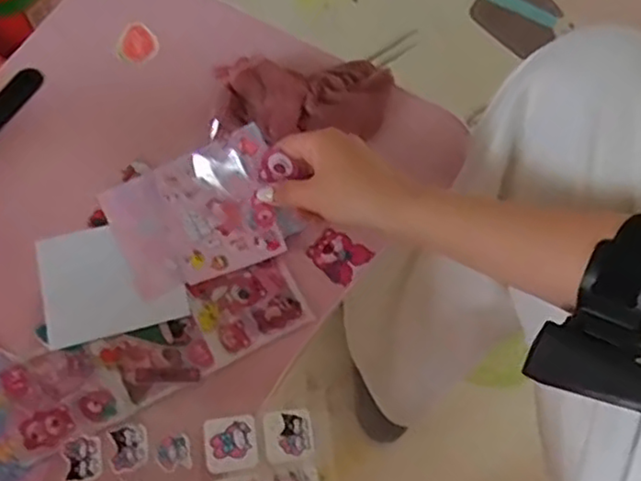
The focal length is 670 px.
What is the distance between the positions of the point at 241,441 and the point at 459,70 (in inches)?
26.63

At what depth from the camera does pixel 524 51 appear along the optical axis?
91.9cm

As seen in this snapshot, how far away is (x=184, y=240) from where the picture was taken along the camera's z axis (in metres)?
0.53

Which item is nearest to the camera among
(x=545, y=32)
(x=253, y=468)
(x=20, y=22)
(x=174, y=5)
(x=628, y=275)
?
(x=628, y=275)

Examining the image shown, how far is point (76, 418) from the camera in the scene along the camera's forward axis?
47.0 centimetres

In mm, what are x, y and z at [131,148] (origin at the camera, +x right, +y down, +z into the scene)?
(-156, -76, 554)

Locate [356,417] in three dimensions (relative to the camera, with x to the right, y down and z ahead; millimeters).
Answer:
(39, 192, 730)

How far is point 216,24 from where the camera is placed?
61.6 centimetres

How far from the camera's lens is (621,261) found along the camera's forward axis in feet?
1.16

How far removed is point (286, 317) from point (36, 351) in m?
0.18

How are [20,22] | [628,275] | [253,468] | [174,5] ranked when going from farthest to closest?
[20,22]
[174,5]
[253,468]
[628,275]

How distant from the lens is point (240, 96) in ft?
1.86

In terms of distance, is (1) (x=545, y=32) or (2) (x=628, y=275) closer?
(2) (x=628, y=275)

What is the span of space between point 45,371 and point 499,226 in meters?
0.33

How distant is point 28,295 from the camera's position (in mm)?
504

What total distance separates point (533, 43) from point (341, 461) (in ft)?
2.00

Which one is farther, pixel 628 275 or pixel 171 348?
pixel 171 348

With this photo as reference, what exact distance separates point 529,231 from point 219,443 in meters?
0.21

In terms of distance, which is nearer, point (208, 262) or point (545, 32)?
point (208, 262)

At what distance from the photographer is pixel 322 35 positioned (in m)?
0.95

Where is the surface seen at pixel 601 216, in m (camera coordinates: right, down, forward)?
(0.154, -0.013, 0.370)

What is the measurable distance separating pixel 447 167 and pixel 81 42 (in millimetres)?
342

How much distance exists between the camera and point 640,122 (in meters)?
0.40
